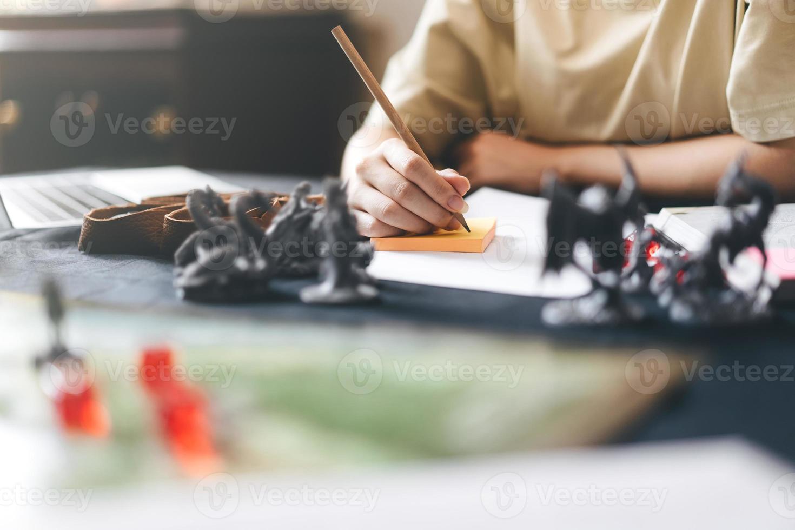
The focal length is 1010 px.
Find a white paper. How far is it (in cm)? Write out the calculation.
Pixel: (497, 258)
Endpoints: (370, 265), (583, 274)
Apparent size = sqrt((583 - 370)^2 + (274 - 265)^2) = 213 px
Real size: about 14.3 cm
Distance = focal length * real size / apparent size = 1010 * 14.3 / 213 = 67.8 cm
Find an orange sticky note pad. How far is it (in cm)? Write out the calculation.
Pixel: (443, 239)
Endpoints: (375, 247), (493, 233)
Apparent size = sqrt((493 - 375)^2 + (247 - 233)^2) = 119 px
Real size: about 8.4 cm
Distance = focal length * real size / apparent size = 1010 * 8.4 / 119 = 71.3 cm
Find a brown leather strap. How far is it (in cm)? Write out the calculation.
Pixel: (150, 225)
Endpoints: (81, 237), (322, 199)
Apparent size = sqrt((322 - 81)^2 + (237 - 199)^2) = 244 px
Real size: about 16.9 cm
Distance = focal length * real size / apparent size = 1010 * 16.9 / 244 = 70.0 cm
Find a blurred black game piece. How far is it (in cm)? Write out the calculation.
Pixel: (602, 244)
Endpoints: (590, 323), (624, 155)
Apparent size = sqrt((624 - 590)^2 + (323 - 155)^2) = 171 px
Real size: about 9.4 cm
Distance = focal length * real size / apparent size = 1010 * 9.4 / 171 = 55.5 cm
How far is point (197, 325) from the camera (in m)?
0.56
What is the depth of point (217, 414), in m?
0.48
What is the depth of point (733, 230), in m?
0.55
